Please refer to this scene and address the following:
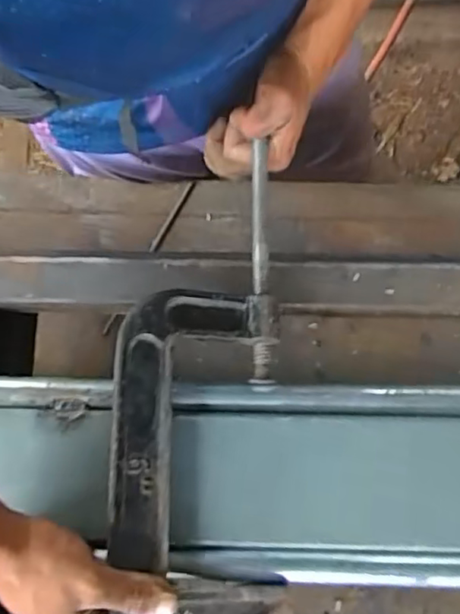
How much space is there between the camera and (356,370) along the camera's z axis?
59.7 centimetres

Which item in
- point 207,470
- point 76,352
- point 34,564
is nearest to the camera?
point 34,564

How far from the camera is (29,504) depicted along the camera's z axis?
0.423 meters

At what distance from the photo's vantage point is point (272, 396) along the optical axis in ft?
1.426

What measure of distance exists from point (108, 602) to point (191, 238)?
0.377 m

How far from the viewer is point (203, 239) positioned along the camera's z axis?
631mm

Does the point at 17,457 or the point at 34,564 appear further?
the point at 17,457

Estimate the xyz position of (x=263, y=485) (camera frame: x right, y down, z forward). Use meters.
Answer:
(0.025, 0.131, 0.429)

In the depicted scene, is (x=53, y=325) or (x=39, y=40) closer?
(x=39, y=40)

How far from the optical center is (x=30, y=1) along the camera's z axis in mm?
275

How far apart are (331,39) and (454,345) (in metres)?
0.317

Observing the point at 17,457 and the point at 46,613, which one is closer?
the point at 46,613

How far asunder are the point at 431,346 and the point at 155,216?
318 millimetres

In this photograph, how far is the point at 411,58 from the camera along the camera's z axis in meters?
1.396

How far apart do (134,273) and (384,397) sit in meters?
0.220

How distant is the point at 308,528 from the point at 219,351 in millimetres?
224

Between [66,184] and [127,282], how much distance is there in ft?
0.715

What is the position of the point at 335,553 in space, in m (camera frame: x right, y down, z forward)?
(0.075, 0.174, 0.413)

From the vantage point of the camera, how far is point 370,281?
473mm

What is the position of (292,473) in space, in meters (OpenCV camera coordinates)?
(0.047, 0.124, 0.438)

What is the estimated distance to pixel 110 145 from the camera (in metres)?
0.536

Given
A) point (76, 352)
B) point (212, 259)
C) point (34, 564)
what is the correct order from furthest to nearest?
point (76, 352), point (212, 259), point (34, 564)

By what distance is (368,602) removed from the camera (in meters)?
0.547
